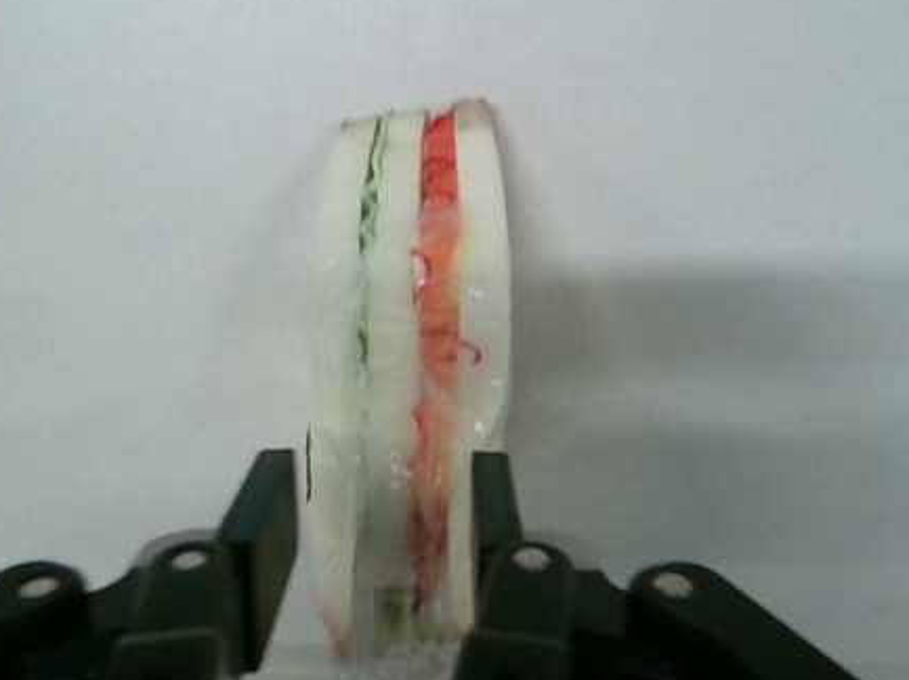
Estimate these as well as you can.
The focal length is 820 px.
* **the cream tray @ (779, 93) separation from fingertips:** 7 inches
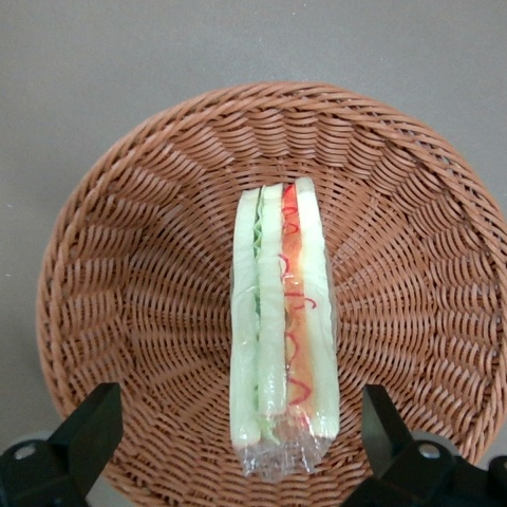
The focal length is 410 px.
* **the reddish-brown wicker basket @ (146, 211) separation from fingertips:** 6 inches
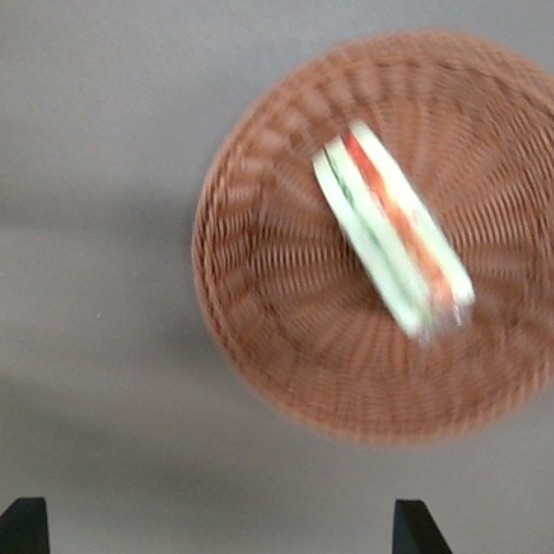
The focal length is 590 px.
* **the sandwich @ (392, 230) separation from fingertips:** 10 inches
